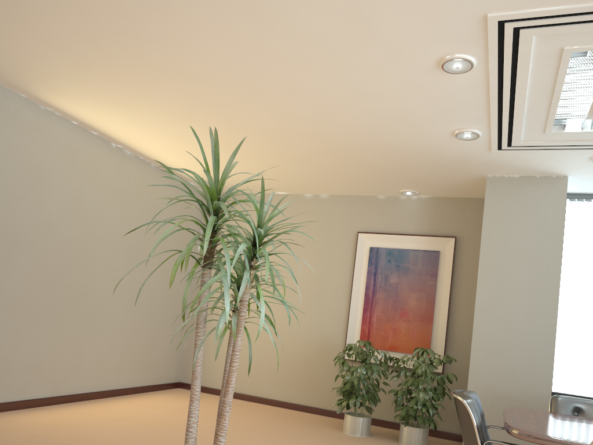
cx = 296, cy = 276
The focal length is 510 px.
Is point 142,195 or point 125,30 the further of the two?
point 142,195

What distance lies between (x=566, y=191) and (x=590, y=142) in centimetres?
100

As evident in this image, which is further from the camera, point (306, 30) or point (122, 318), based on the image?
point (122, 318)

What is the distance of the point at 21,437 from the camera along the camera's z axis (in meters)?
4.21

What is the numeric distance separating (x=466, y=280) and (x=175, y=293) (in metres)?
4.05

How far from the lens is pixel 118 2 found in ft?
10.4

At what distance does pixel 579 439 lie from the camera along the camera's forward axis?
2890 millimetres

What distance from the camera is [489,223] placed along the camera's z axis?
18.1ft

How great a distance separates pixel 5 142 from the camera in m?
4.78

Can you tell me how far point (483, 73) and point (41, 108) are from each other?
164 inches

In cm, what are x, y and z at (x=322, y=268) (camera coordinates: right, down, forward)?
(36, -12, 714)

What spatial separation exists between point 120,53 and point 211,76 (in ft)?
2.23

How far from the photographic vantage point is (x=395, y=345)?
6.60 meters

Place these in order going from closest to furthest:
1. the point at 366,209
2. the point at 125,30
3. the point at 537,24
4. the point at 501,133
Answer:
the point at 537,24 < the point at 125,30 < the point at 501,133 < the point at 366,209

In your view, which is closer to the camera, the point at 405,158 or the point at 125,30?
the point at 125,30

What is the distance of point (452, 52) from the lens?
3.27 metres

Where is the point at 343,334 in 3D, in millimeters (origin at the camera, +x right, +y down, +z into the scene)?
(639, 781, 6911)

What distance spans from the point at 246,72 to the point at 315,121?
38.5 inches

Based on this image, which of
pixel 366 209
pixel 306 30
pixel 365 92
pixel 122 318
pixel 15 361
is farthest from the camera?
pixel 366 209

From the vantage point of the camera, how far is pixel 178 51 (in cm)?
368

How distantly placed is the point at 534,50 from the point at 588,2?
49 cm

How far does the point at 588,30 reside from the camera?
286 cm

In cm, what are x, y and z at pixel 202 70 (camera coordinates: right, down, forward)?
(-73, -159, 394)
